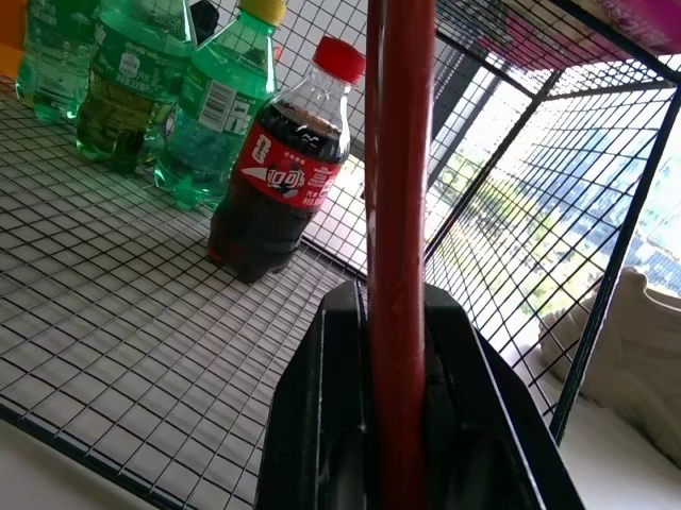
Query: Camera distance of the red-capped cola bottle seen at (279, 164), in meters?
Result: Maybe 0.238 m.
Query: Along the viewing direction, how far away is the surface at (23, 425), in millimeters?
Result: It's roughly 135 mm from the lens.
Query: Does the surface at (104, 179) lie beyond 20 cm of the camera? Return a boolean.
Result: true
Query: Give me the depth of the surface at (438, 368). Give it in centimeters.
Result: Around 6.5 cm.
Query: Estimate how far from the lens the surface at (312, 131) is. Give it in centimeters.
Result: Approximately 23.6 cm.
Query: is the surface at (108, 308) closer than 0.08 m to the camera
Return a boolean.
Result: false
